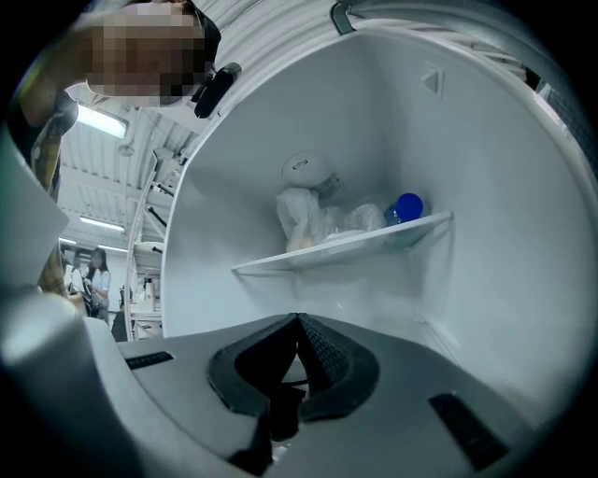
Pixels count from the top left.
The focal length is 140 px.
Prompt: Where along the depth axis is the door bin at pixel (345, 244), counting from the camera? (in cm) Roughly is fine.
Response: 18

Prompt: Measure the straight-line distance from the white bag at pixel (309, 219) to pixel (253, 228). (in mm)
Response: 175

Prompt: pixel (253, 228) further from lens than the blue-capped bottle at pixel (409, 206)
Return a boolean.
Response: true

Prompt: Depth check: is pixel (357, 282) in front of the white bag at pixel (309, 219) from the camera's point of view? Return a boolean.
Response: false

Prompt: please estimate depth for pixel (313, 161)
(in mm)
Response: 301

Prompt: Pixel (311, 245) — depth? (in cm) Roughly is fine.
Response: 34

